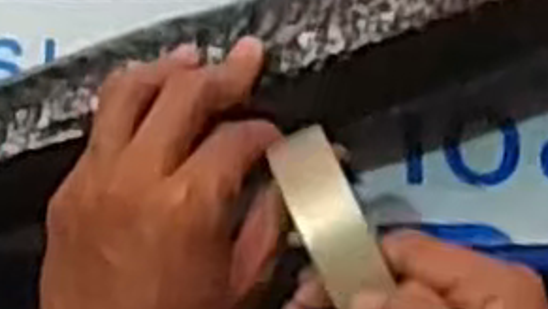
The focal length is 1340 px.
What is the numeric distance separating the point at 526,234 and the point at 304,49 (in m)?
0.153

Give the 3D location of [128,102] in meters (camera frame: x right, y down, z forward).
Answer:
(-0.057, -0.020, 0.528)

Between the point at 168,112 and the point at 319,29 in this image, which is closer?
the point at 168,112

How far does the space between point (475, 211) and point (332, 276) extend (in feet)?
0.511

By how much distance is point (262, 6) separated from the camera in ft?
1.938

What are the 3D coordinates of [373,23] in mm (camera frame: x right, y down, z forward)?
(43, -56, 576)

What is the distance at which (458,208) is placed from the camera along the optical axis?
0.646 m

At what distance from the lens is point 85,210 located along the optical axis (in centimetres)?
52.2

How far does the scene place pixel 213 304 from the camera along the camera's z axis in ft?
1.695

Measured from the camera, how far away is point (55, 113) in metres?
0.574

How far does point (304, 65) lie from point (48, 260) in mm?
136

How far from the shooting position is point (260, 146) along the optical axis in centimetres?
54.3

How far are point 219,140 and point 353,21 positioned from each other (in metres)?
0.087

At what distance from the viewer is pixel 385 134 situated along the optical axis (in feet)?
2.100

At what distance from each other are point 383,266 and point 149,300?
0.089m

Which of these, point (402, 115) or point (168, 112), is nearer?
point (168, 112)

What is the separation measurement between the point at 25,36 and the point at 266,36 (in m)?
0.135

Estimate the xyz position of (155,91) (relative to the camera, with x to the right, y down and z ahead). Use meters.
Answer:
(-0.047, -0.025, 0.532)

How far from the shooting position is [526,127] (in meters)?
0.654

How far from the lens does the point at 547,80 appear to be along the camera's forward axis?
0.654 meters
